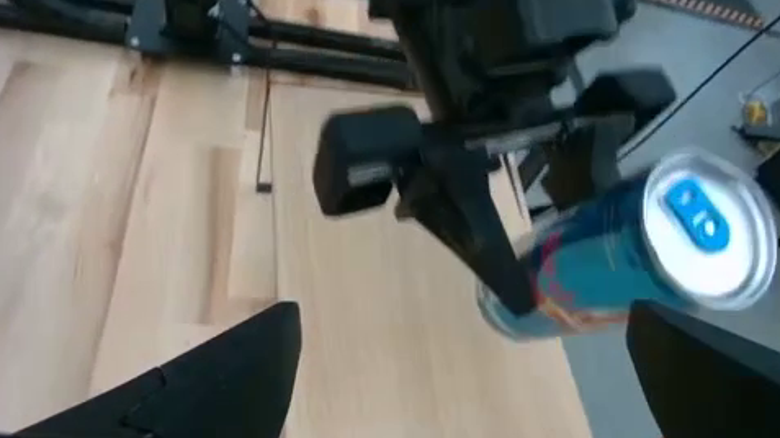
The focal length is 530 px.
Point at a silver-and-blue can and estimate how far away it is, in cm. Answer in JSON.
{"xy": [671, 242], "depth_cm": 16.7}
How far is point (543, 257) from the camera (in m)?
0.217
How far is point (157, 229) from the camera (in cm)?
49.3
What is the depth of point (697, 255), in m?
0.169
